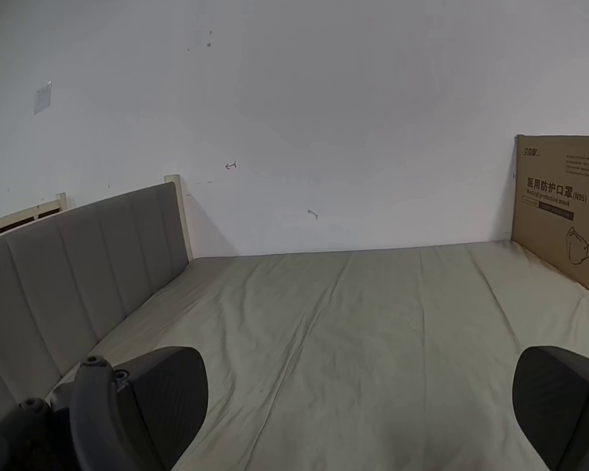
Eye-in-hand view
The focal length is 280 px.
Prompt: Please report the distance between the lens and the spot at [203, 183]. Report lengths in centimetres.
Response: 118.8

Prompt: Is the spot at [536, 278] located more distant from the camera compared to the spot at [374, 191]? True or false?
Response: False

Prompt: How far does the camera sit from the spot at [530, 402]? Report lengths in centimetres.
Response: 5.5

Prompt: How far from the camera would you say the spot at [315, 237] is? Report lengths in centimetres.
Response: 117.9

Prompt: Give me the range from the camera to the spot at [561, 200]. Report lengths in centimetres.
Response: 66.2

